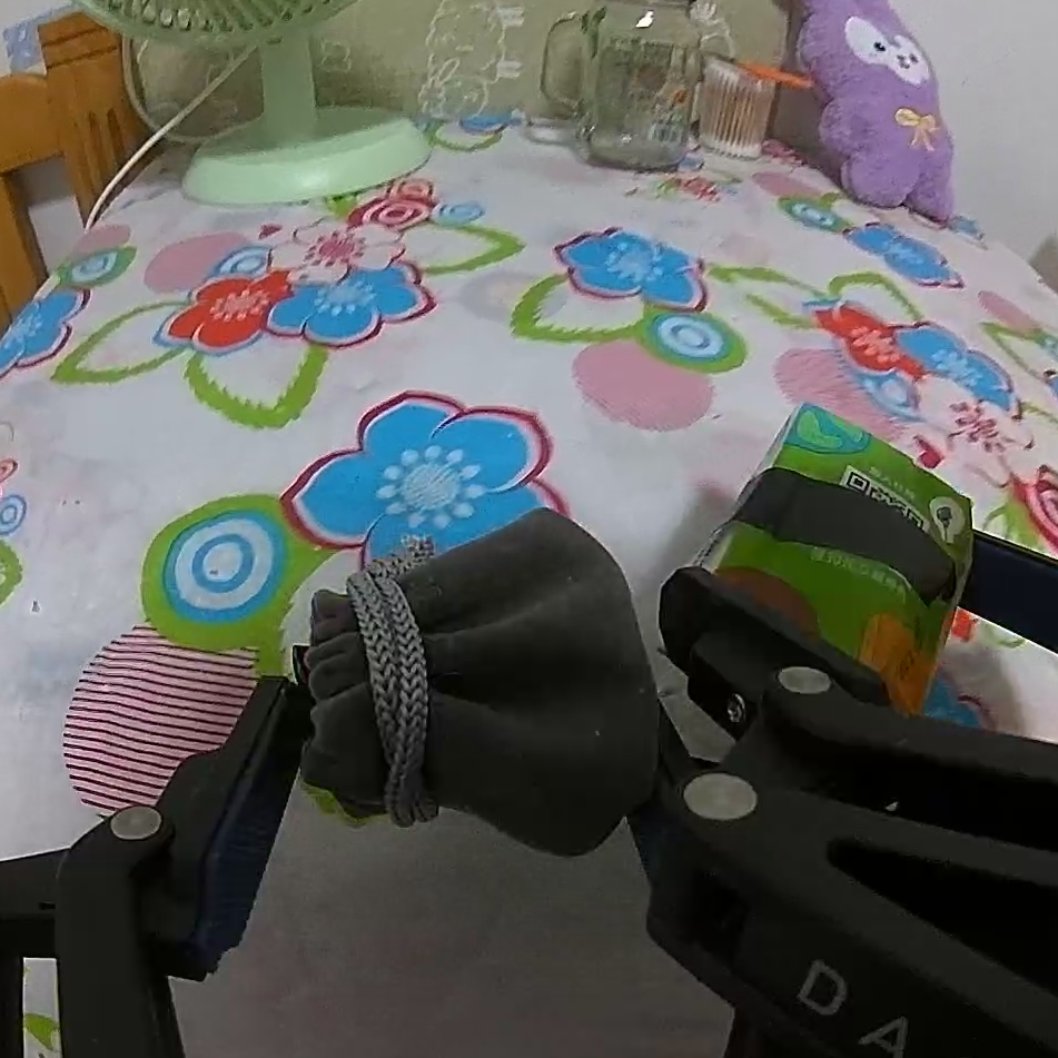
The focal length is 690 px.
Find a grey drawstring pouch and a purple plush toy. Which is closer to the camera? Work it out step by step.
Grey drawstring pouch: pixel (478, 685), depth: about 9.5 cm
Purple plush toy: pixel (885, 107), depth: about 37.7 cm
Compare the depths: 9.5 < 37.7
Closer to the camera: grey drawstring pouch
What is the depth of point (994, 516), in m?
0.201
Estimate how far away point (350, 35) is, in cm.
44.8
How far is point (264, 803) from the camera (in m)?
0.086
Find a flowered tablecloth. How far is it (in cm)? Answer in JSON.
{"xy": [445, 318], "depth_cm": 27.8}
